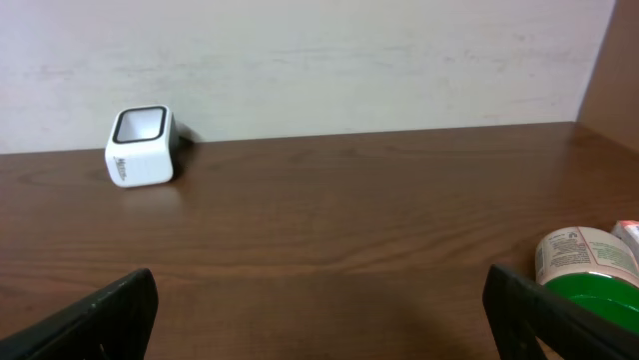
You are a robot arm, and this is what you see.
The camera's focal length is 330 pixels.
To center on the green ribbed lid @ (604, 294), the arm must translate right.
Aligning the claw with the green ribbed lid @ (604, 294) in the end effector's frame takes 19.8 cm to the right and 9.3 cm down.
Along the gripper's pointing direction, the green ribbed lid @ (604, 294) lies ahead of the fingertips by 9.8 cm.
